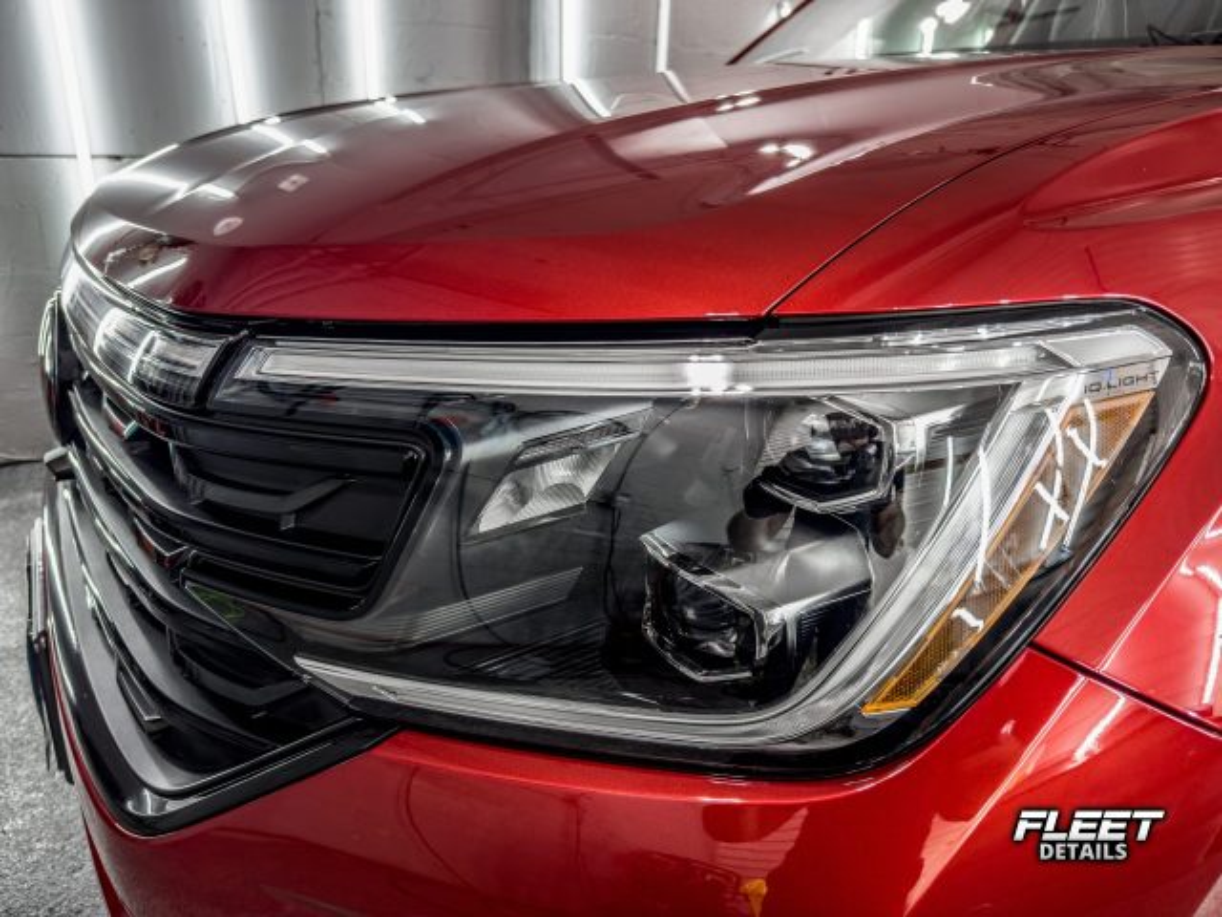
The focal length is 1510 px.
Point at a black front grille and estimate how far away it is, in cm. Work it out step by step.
Pixel: (191, 579)
Endpoints: (180, 824), (230, 419)
Apparent size = sqrt((230 - 180)**2 + (824 - 419)**2) = 408 px
True size ~ 32.3 cm
Depth = focal length * true size / apparent size = 1510 * 32.3 / 408 = 119.5 cm
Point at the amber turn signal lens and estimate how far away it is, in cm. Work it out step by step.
Pixel: (1018, 545)
Endpoints: (881, 713), (1140, 392)
Apparent size = sqrt((1140 - 881)**2 + (713 - 392)**2) = 412 px
True size ~ 26.4 cm
Depth = focal length * true size / apparent size = 1510 * 26.4 / 412 = 96.8 cm
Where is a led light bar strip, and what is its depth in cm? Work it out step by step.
Pixel: (671, 365)
Endpoints: (235, 373), (1144, 358)
Apparent size = sqrt((1144 - 235)**2 + (373 - 358)**2) = 909 px
True size ~ 60.9 cm
Depth = focal length * true size / apparent size = 1510 * 60.9 / 909 = 101.2 cm
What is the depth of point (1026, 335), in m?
0.972
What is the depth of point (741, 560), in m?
1.021
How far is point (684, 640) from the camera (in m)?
1.040
